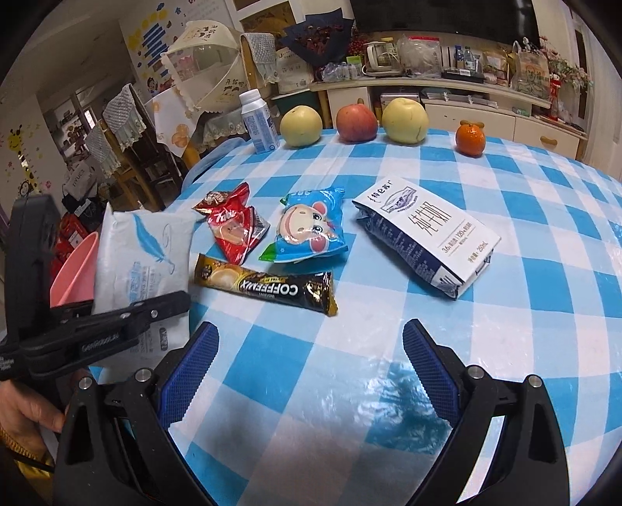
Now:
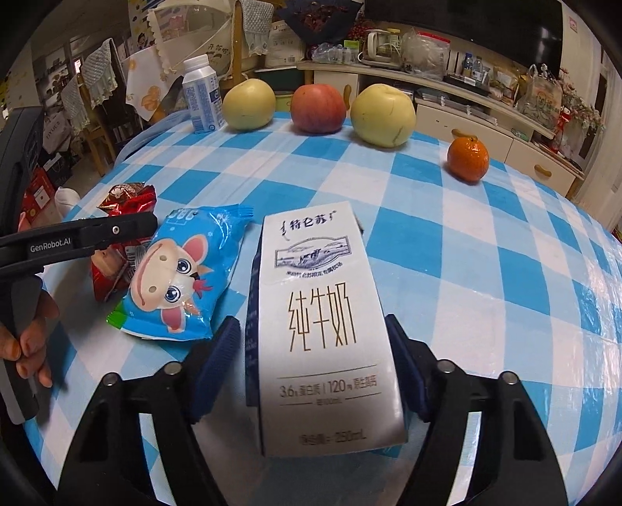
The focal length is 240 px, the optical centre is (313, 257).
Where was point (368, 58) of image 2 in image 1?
[372, 70]
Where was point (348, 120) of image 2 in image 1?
[380, 129]
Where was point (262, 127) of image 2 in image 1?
[315, 142]
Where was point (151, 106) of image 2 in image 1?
[181, 142]
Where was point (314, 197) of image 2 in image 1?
[377, 180]
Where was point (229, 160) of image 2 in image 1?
[303, 166]
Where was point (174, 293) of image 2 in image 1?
[318, 228]
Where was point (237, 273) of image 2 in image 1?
[345, 224]
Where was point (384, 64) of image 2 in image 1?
[387, 73]
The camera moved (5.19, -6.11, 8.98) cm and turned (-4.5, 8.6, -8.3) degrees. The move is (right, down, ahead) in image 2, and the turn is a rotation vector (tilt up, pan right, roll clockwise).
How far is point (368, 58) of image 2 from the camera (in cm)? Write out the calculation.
Match in image 1: (372, 70)
Lens distortion: too large to triangulate
Depth by eye: about 87.0 cm
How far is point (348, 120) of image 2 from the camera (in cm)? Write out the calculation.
Match in image 1: (380, 129)
Lens distortion: too large to triangulate
Depth by eye: about 31.8 cm
